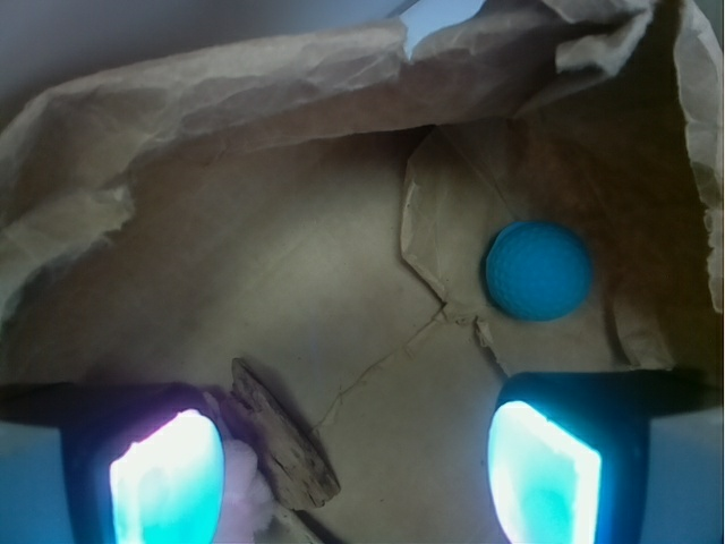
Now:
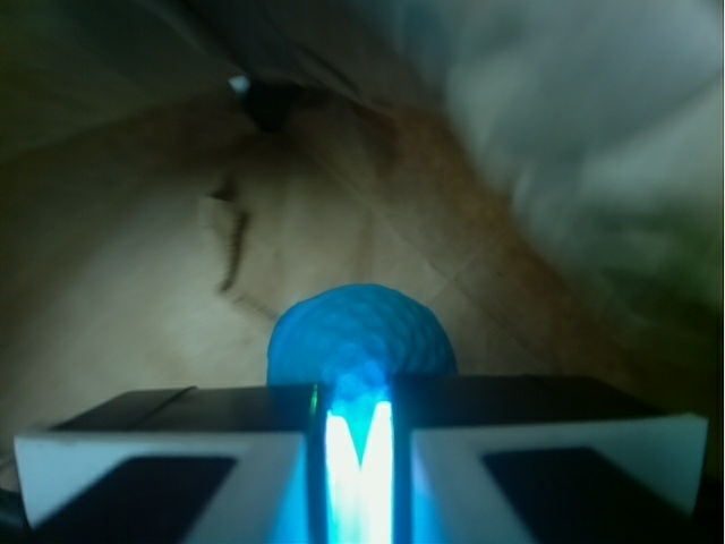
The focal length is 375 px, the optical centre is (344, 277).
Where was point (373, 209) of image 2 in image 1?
[502, 195]
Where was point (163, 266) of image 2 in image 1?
[339, 230]
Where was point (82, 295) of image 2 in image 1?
[270, 250]
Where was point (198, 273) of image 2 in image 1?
[367, 237]
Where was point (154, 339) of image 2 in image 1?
[332, 289]
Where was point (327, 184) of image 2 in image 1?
[471, 172]
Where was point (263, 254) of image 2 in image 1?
[421, 225]
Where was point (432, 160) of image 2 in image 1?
[550, 163]
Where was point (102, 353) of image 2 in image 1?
[288, 299]
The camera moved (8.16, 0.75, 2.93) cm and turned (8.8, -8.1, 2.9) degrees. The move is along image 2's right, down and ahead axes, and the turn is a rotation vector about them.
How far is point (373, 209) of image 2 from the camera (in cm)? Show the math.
Match in image 1: (502, 195)
Lens distortion: small
Corrected for the turn = (502, 195) rotated by (-8.8, 8.1, -2.9) degrees = (561, 241)
Shift in x = 561 - 373 = 188 px
Pixels from centre = 561 - 344 = 217 px
Depth = (focal length × move right - pixels from centre × move ahead) / shift = (375 × 8.16 - 217 × 2.93) / 188 = (3060 - 635.81) / 188 = 2424.19 / 188 = 12.9 cm
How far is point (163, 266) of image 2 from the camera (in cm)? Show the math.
Match in image 1: (339, 230)
Lens distortion: small
Corrected for the turn = (339, 230) rotated by (-8.8, 8.1, -2.9) degrees = (391, 287)
Shift in x = 391 - 163 = 228 px
Pixels from centre = 391 - 344 = 47 px
Depth = (focal length × move right - pixels from centre × move ahead) / shift = (375 × 8.16 - 47 × 2.93) / 228 = (3060 - 137.71) / 228 = 2922.29 / 228 = 12.8 cm
